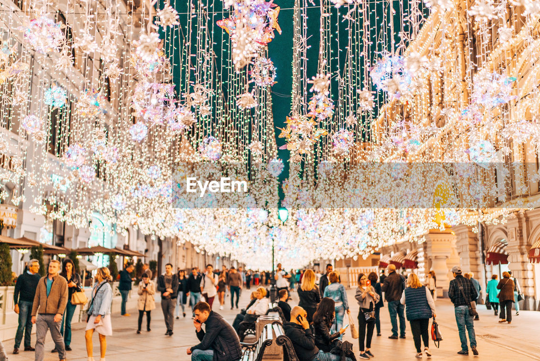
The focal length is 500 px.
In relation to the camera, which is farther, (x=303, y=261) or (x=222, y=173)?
(x=303, y=261)

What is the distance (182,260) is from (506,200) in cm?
4465

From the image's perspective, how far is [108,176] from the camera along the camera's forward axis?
34000 millimetres

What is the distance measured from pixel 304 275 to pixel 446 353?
360 cm

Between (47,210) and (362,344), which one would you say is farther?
(47,210)

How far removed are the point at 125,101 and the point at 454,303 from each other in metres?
32.8

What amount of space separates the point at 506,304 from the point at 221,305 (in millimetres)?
12060

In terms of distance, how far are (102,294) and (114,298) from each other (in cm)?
1424

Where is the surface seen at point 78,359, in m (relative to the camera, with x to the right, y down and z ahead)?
(-3.73, 3.50, 9.74)

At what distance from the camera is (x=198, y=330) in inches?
275

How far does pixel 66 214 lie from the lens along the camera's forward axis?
28.3 metres

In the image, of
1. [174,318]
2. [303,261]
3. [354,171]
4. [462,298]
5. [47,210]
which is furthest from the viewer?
[303,261]

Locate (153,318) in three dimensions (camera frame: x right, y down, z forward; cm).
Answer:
(-429, 511, 1847)

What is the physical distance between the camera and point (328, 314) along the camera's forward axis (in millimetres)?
7329

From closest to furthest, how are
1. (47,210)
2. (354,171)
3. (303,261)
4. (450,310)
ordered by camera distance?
(450,310) → (47,210) → (354,171) → (303,261)

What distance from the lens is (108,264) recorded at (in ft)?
102

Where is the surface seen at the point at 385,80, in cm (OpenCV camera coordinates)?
(198, -171, 866)

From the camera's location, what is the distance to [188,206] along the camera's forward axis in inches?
1261

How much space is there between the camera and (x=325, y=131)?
1995 centimetres

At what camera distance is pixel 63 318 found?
11.5m

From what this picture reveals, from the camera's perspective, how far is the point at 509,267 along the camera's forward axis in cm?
2382

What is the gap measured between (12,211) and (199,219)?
10262mm
